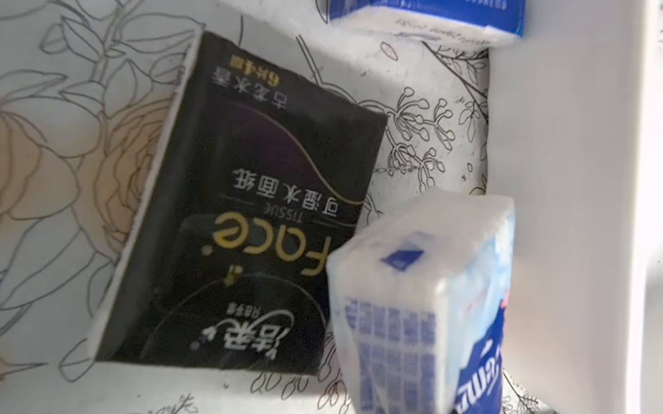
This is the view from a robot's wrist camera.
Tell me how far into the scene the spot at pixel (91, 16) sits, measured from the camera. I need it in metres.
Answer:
0.107 metres
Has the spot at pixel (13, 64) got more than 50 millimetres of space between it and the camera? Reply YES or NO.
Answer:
YES
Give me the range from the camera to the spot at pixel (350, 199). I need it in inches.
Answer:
4.5 inches
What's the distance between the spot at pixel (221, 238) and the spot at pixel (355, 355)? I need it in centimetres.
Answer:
3.7 centimetres
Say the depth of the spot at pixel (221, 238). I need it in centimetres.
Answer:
10.1 centimetres
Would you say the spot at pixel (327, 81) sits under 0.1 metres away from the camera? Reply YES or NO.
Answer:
NO
